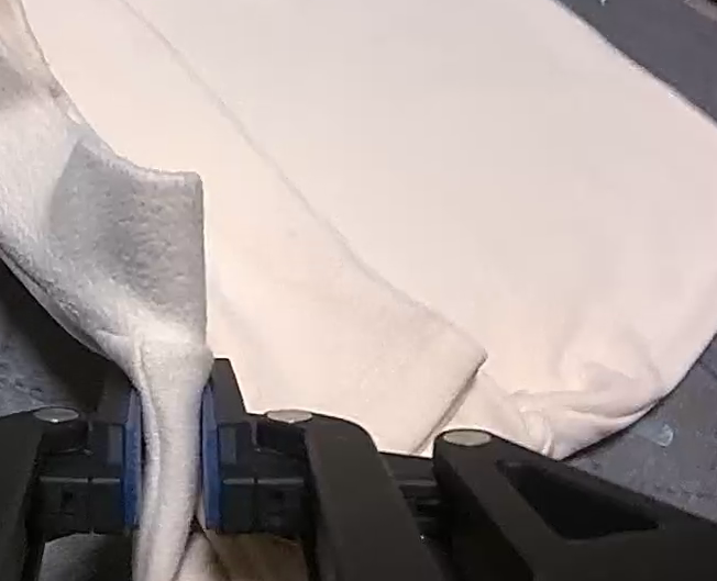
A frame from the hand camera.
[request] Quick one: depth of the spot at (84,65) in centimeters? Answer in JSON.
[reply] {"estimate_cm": 22}
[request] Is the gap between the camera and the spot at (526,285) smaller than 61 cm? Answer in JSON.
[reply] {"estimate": true}
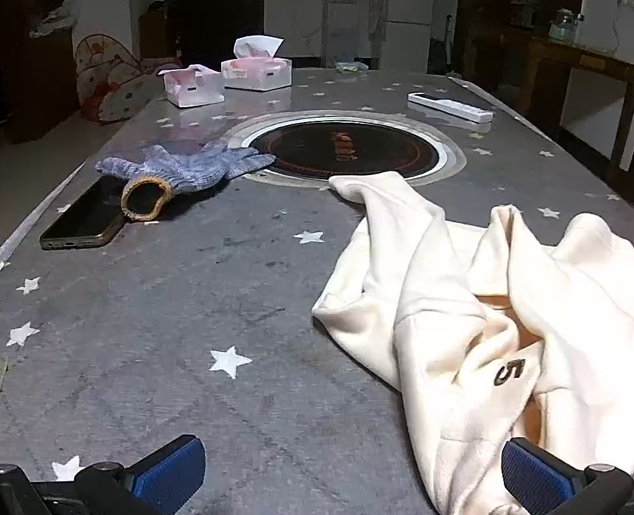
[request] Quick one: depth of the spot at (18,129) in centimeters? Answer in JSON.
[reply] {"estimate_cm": 310}
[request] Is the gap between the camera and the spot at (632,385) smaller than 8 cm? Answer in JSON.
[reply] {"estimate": false}
